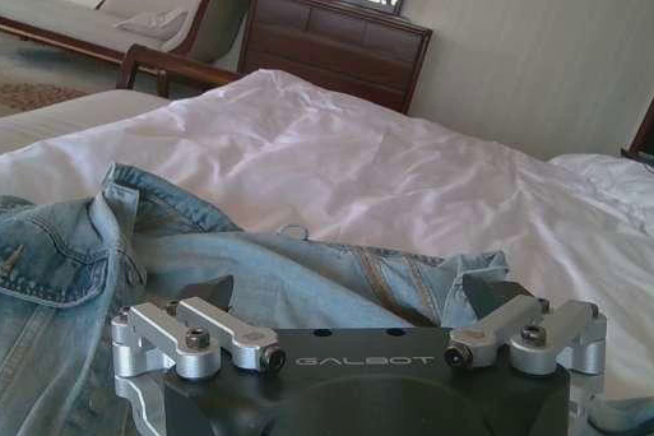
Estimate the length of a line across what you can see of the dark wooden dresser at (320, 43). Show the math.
True size ≈ 112.6 cm
Edge pixels: (247, 26), (420, 68)
Apparent size = √((420 − 247)² + (68 − 26)²) = 178 px
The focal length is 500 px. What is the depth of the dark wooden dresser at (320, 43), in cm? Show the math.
Distance from the camera = focal length × true size ÷ apparent size = 500 × 112.6 ÷ 178 = 316.3 cm
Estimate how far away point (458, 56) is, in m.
3.484
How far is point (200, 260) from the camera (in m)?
0.532
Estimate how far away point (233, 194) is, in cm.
76.2
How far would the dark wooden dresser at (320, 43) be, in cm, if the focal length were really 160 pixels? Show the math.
Distance from the camera = focal length × true size ÷ apparent size = 160 × 112.6 ÷ 178 = 101.2 cm
